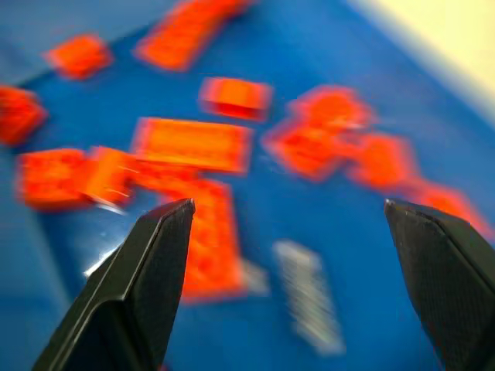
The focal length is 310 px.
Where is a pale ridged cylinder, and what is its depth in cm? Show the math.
Location: (308, 305)
Endpoints: (293, 242), (324, 357)
Apparent size = sqrt((324 - 293)**2 + (357 - 242)**2) = 119 px
Physical size ~ 5.5 cm
Distance = focal length * physical size / apparent size = 310 * 5.5 / 119 = 14.3 cm
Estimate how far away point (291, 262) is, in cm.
15.8
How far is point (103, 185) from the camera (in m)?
0.166
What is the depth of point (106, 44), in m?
0.221
